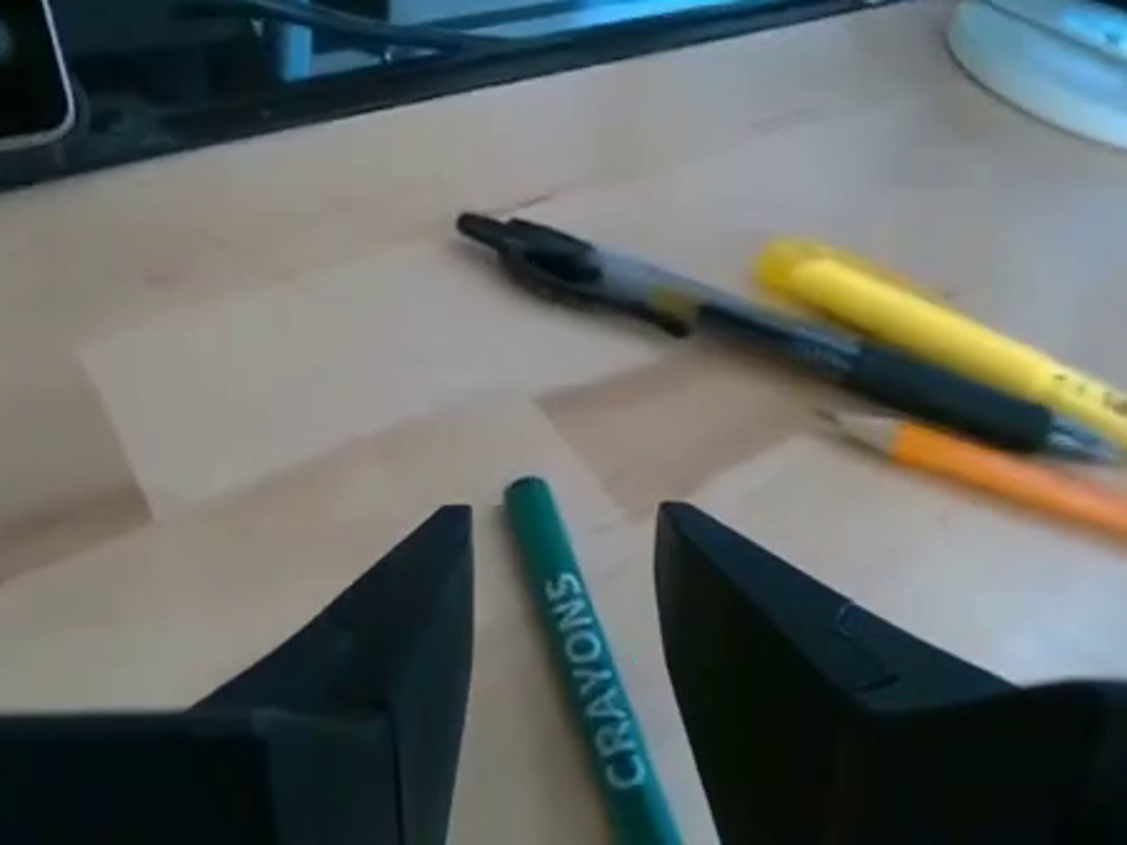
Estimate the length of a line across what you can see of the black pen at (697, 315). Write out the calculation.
Real size: about 14.2 cm
Endpoints: (463, 233), (1112, 460)
Apparent size = sqrt((1112 - 463)^2 + (460 - 233)^2) = 688 px
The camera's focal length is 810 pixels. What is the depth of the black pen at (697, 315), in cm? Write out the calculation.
Depth = focal length * real size / apparent size = 810 * 14.2 / 688 = 16.7 cm
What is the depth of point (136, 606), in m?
0.119
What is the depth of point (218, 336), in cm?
15.6
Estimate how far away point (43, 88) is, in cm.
16.3
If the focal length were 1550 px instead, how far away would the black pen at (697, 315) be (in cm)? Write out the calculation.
Depth = focal length * real size / apparent size = 1550 * 14.2 / 688 = 32.0 cm
